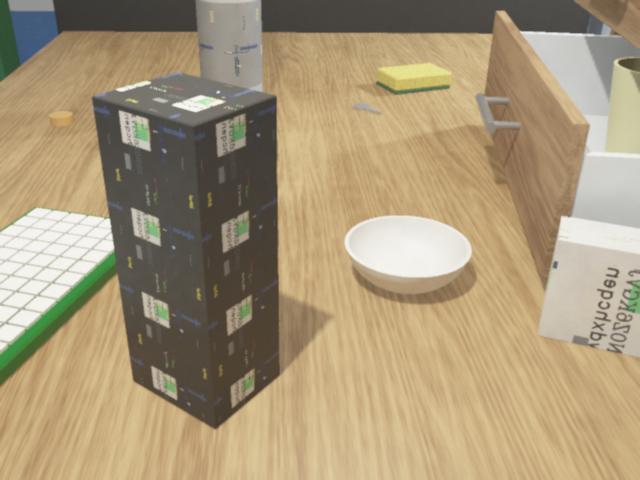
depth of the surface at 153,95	37.0 centimetres
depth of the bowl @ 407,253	61.3 centimetres
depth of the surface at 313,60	125.1 centimetres
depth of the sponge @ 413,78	106.7 centimetres
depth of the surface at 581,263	48.0 centimetres
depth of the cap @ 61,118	90.6 centimetres
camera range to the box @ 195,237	36.2 centimetres
